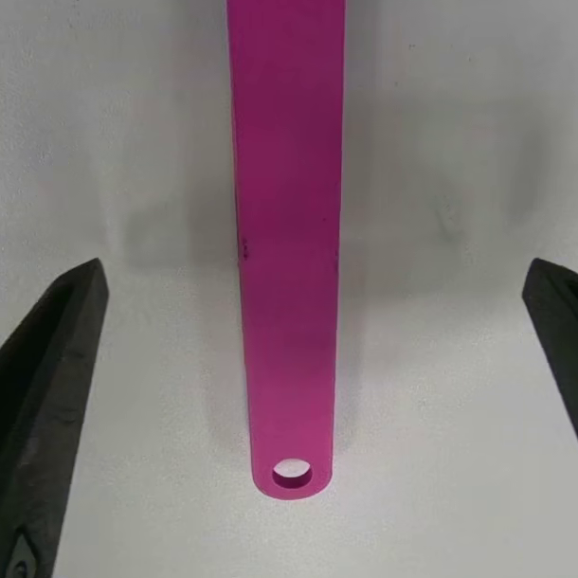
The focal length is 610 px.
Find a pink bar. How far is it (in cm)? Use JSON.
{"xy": [282, 0], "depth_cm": 10.1}
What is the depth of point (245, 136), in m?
0.112
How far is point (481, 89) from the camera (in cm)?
11.9
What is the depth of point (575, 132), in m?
0.123
